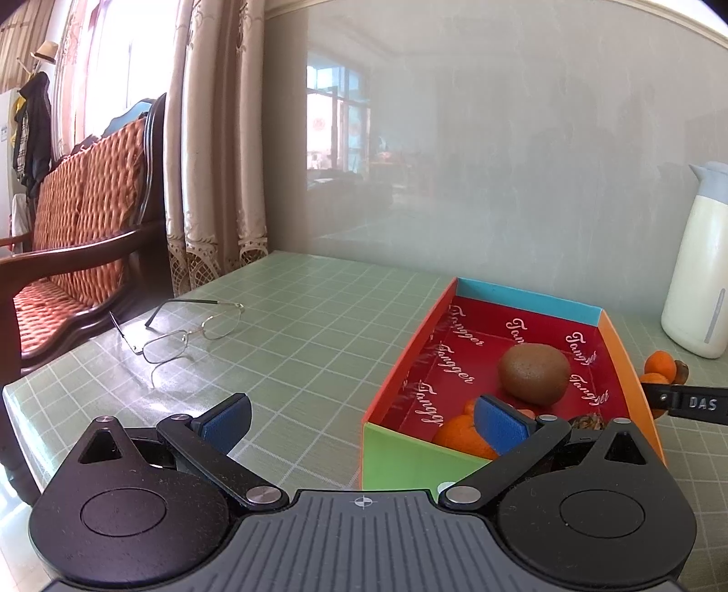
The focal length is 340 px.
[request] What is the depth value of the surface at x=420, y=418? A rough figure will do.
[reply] 9 inches
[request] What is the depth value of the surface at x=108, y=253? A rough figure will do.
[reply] 20 inches
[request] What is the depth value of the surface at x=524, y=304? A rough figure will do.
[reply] 13 inches
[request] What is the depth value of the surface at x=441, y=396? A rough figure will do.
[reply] 10 inches
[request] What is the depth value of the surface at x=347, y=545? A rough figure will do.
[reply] 2 inches
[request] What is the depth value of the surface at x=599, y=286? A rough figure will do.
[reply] 17 inches
